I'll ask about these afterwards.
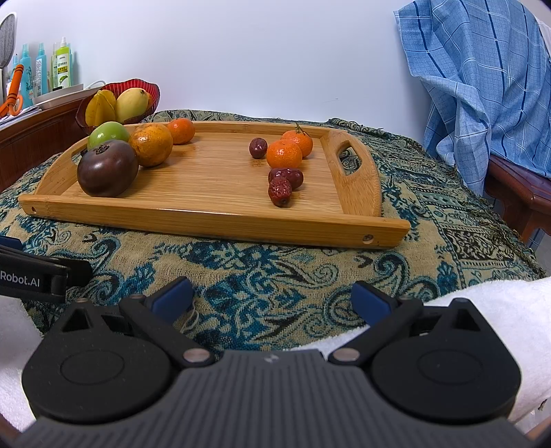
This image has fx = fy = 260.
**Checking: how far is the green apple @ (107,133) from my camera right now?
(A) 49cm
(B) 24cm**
B

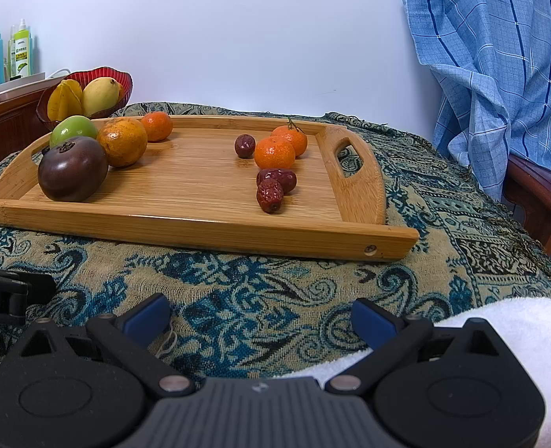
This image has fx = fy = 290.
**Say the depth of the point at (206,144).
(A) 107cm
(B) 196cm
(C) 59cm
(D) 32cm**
D

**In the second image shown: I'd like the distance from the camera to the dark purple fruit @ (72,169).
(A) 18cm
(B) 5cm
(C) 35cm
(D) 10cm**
A

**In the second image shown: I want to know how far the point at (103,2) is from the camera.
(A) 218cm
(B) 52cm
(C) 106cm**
B

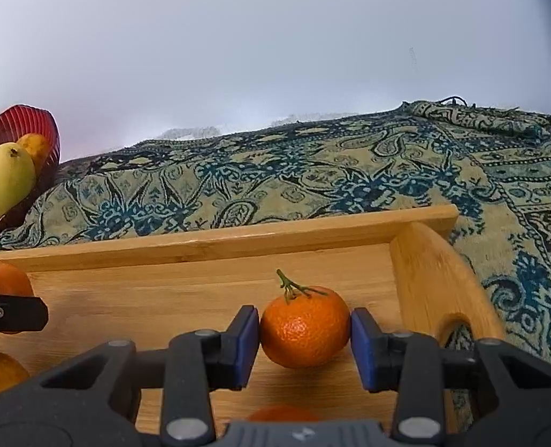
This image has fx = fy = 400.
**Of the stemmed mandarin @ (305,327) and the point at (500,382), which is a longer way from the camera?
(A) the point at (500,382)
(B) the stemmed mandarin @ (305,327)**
B

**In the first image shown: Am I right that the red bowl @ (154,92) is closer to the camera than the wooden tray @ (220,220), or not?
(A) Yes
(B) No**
B

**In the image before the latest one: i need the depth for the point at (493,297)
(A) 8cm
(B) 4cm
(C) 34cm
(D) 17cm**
D

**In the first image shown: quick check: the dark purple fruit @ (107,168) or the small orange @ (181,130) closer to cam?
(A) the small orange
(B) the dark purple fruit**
B

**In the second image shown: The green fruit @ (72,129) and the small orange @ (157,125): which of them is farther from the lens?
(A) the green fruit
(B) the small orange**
B

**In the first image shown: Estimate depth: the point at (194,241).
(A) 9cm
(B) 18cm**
B

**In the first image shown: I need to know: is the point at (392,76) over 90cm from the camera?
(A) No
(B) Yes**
A

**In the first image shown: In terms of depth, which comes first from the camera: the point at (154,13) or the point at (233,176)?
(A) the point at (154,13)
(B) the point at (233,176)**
B

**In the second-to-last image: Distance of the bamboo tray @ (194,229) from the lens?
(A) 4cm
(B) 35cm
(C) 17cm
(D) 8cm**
C

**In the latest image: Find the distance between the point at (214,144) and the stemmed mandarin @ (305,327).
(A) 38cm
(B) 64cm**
A

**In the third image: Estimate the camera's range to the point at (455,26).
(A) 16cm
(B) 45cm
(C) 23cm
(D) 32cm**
B

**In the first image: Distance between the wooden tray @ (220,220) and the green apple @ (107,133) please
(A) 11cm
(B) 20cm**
B

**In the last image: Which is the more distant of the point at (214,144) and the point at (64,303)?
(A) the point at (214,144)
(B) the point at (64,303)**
A

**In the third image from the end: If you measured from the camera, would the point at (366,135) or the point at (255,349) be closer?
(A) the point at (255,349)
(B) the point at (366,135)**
A

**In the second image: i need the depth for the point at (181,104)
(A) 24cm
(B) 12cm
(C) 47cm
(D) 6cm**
C

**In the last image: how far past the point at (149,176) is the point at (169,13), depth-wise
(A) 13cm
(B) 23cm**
A

